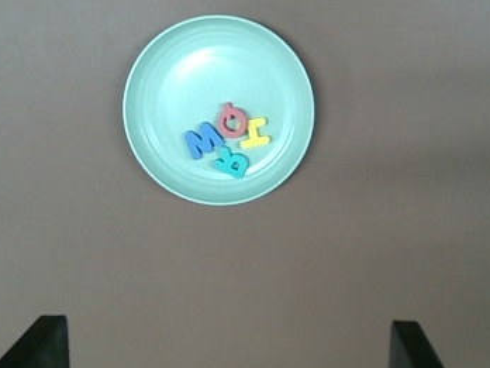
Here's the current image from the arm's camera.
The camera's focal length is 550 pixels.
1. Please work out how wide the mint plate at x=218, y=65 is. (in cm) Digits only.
19.9
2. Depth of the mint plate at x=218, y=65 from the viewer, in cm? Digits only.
57.7
